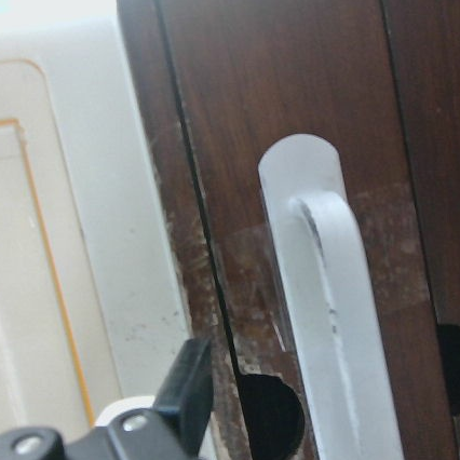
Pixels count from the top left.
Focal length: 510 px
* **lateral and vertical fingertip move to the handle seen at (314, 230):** 0.9 cm to the left; 3.7 cm up
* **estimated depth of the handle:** 15.1 cm
